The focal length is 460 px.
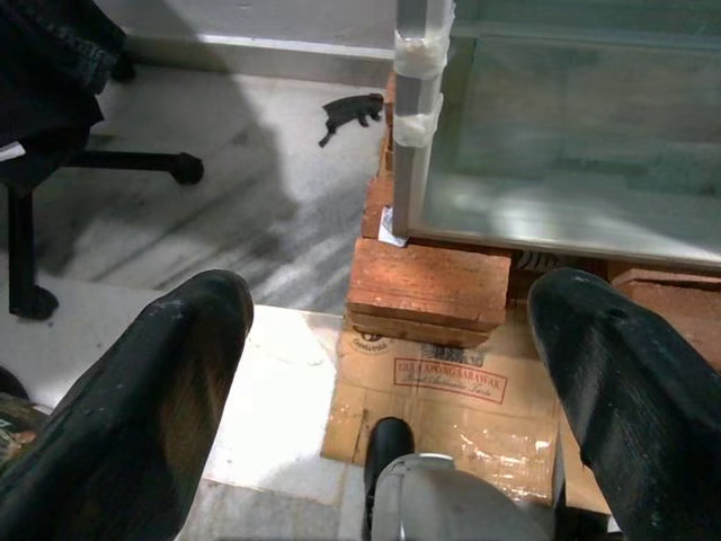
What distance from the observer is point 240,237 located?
0.839 meters

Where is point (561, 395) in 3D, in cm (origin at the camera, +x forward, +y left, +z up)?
(8.8, -3.9, -2.4)

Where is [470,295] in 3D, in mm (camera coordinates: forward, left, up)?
(576, -138, -32)

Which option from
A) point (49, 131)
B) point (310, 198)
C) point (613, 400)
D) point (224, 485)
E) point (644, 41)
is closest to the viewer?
point (613, 400)

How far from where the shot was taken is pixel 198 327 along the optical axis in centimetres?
7.2

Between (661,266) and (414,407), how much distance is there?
39.2 centimetres

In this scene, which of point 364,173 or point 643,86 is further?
point 364,173

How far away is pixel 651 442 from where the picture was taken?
6.2cm

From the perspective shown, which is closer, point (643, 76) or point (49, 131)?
point (643, 76)

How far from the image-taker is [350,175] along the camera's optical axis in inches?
33.91

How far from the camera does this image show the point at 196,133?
91.3cm

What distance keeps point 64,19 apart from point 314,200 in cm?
44.5

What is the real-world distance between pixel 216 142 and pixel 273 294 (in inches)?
13.42

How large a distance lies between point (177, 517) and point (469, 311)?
1.725 feet

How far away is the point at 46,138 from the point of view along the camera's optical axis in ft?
1.669

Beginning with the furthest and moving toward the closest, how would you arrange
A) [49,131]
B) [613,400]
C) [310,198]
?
[310,198], [49,131], [613,400]

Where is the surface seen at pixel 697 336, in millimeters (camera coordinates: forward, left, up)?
(547, -406, -79)

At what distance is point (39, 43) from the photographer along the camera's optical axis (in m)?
0.479

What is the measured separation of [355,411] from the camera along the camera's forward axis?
2.342 ft

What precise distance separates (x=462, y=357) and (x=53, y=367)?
68.4cm

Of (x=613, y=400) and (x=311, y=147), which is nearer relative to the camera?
(x=613, y=400)

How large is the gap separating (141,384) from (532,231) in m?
0.542

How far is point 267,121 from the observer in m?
0.910
